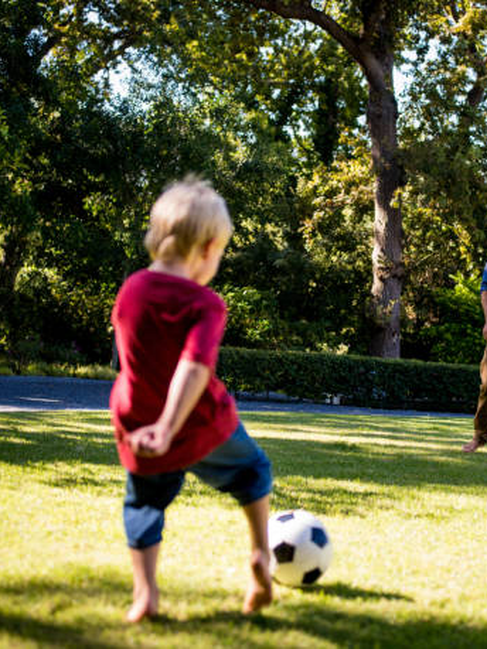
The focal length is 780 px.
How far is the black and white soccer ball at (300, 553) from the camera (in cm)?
298.4
